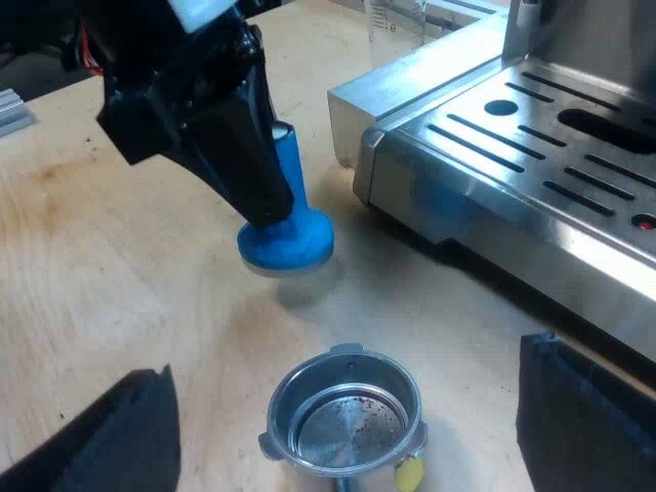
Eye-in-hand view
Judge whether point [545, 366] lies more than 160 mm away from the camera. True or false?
False.
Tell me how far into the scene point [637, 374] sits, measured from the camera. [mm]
Point [637, 374] sits about 278 mm away.
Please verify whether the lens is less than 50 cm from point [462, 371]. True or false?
True.
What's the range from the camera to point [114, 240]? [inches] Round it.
Its depth is about 16 in.
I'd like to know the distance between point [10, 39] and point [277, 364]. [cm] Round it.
Around 232 cm, point to point.
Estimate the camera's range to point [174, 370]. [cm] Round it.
I'd say 31 cm.
